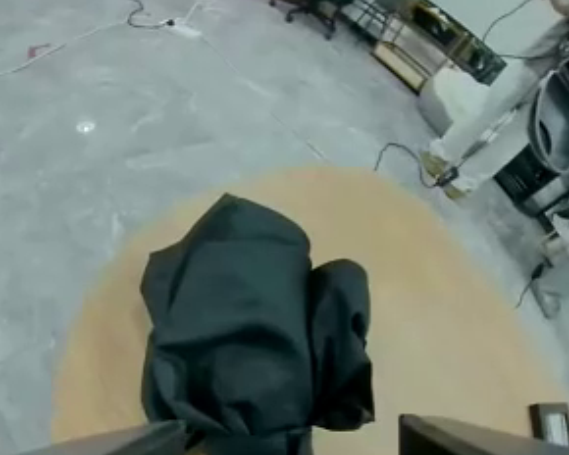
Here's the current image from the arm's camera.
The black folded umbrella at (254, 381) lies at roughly 9.2 cm from the camera.
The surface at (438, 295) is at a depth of 28.6 cm.
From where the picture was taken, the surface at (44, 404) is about 39.0 cm away.
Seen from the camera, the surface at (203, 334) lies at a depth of 9.9 cm.
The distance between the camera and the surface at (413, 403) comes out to 19.8 cm.
